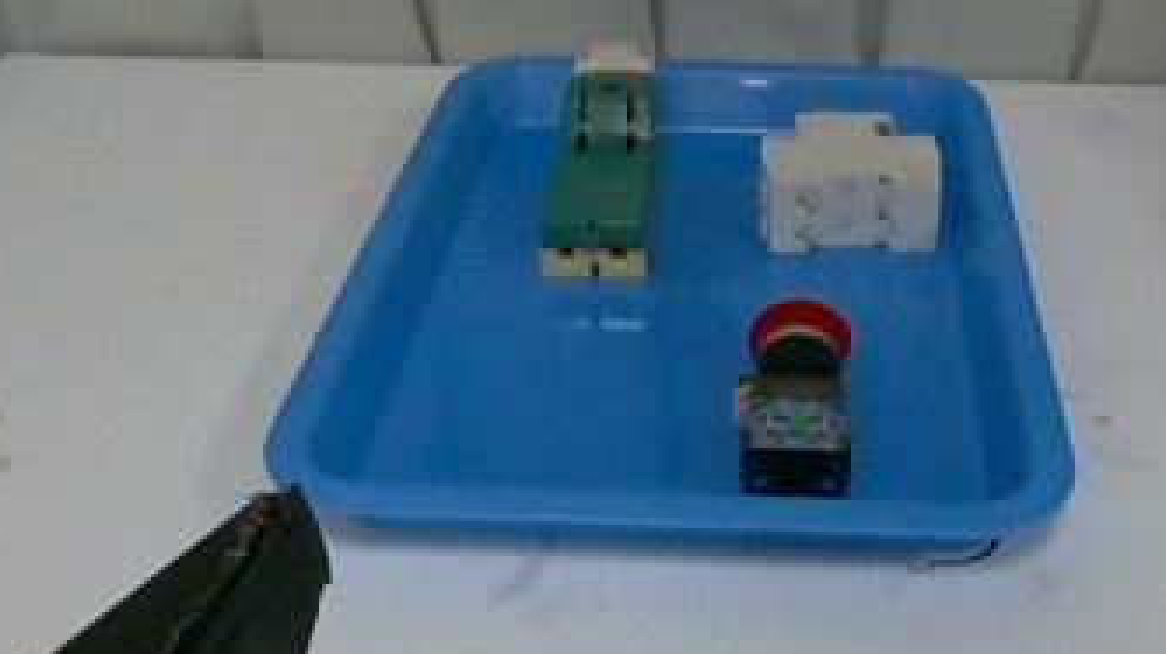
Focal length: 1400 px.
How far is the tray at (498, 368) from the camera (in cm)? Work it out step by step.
Actual size ≈ 26.4 cm
Edges: (347, 279), (1043, 322)
Size in the image = √((1043 − 347)² + (322 − 279)²) = 697 px
Depth = focal length × actual size ÷ size in the image = 1400 × 26.4 ÷ 697 = 53.0 cm
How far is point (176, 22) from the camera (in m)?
0.746
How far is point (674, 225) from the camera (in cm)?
62.9
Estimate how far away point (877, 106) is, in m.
0.695
